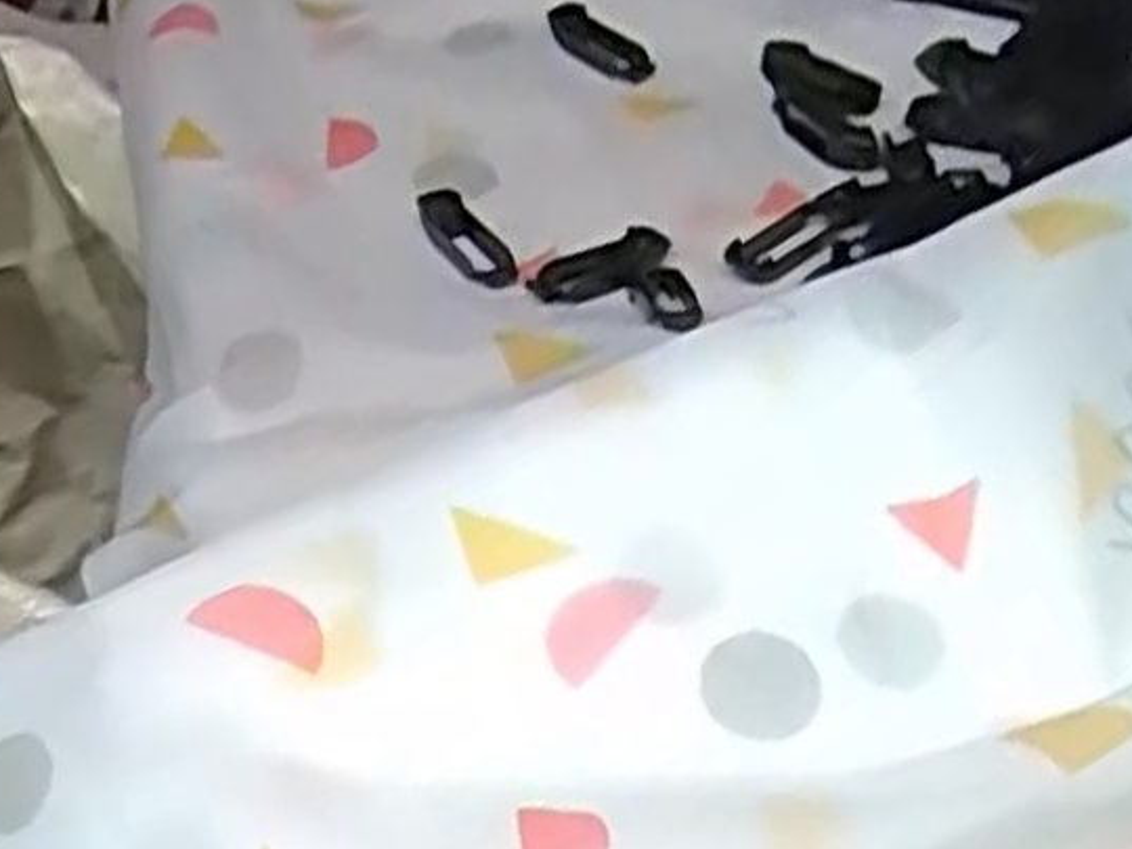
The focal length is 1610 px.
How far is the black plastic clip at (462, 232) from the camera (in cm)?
59.4
